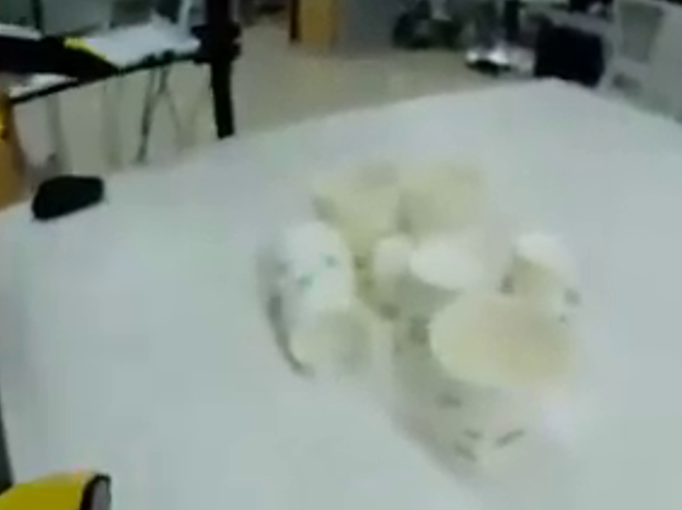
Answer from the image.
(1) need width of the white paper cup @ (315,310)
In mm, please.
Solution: 59
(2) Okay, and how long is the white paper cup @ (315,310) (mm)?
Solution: 106
